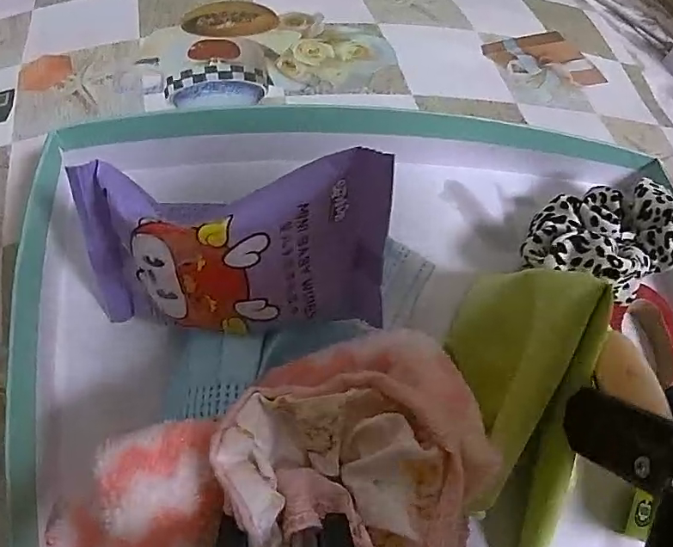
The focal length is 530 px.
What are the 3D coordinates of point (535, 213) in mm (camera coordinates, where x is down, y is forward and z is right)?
(-32, 241, 95)

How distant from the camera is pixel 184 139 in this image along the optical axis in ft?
0.668

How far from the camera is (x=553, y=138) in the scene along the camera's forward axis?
0.234 meters

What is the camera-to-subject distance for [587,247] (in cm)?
18.6

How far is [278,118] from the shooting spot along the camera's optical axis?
0.679 feet

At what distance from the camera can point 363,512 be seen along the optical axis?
0.112 m

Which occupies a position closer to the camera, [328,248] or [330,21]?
[328,248]

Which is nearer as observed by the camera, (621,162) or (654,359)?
(654,359)

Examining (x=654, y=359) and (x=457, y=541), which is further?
(x=654, y=359)

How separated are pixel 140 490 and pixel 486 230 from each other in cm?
17.9

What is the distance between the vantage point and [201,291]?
0.474 feet

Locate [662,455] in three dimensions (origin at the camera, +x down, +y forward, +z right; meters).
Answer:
(0.036, 0.100, 0.077)

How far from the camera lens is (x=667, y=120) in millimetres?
327

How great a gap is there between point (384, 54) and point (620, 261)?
0.565 ft

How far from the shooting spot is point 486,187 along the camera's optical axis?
0.790 feet

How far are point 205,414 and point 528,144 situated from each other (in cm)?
19.0

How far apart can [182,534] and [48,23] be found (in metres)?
0.298

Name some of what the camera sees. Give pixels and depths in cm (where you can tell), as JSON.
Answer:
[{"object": "purple wipes packet", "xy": [229, 233], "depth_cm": 13.2}, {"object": "blue mask", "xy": [219, 371], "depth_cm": 15.0}, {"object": "leopard-print scrunchie", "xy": [608, 229]}, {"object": "folded green cloth", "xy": [529, 354], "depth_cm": 14.6}]
